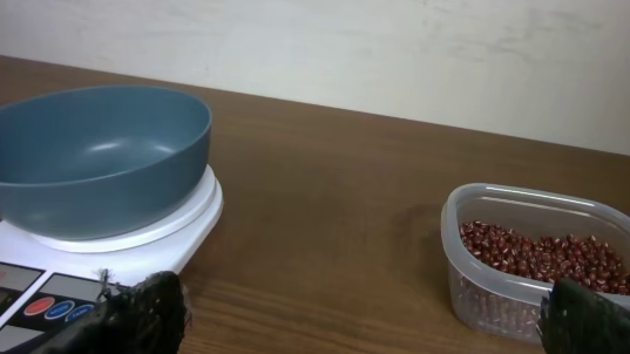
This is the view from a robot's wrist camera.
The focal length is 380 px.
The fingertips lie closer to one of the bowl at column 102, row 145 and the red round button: the red round button.
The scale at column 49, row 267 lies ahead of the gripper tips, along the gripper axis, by 13.8cm.
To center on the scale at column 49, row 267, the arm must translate left.
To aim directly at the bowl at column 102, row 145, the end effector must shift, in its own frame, down.
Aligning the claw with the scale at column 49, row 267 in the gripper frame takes 22.8cm left and 11.4cm down.
